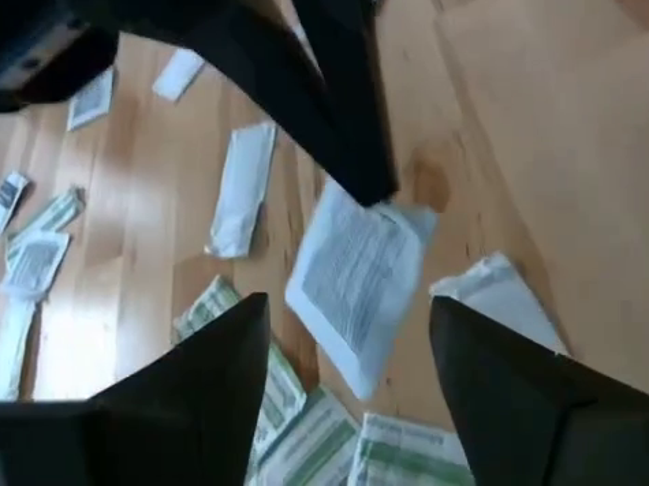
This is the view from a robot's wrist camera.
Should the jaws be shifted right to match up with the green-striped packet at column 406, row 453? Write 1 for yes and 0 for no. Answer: 1
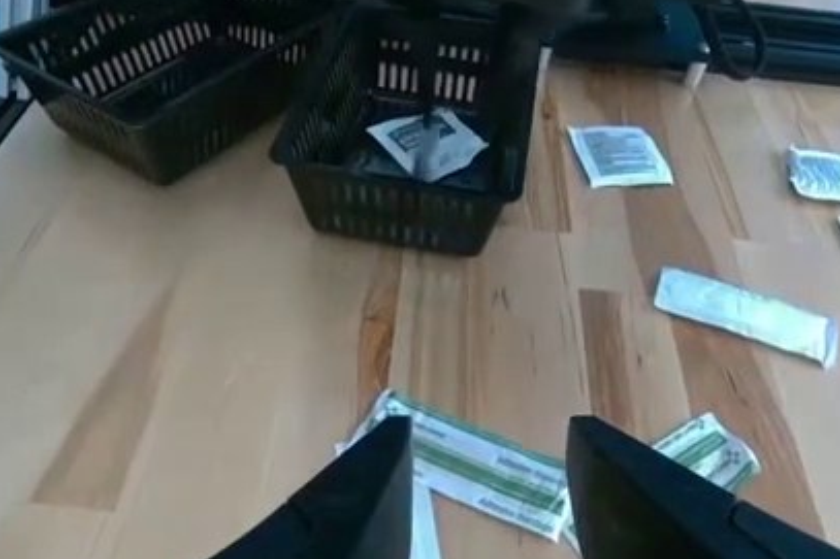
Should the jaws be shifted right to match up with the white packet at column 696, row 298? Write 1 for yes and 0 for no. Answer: 1
